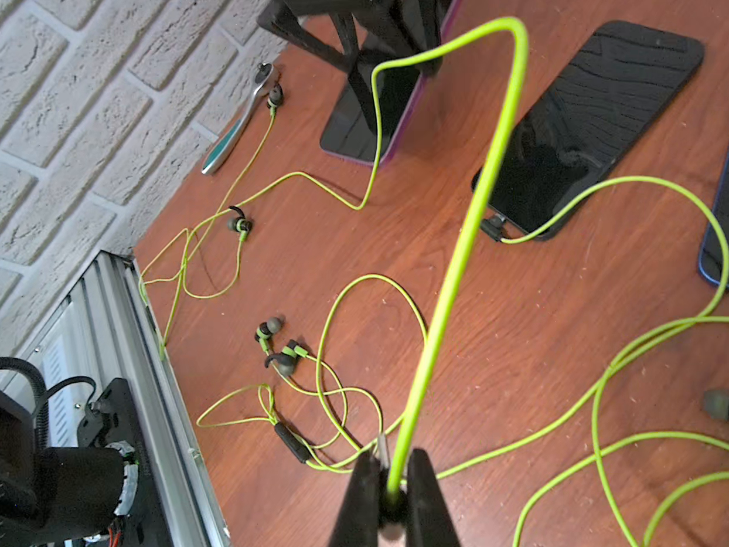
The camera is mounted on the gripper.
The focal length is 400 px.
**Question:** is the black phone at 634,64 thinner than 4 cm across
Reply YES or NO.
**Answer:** NO

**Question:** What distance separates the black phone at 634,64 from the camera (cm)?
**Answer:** 24.8 cm

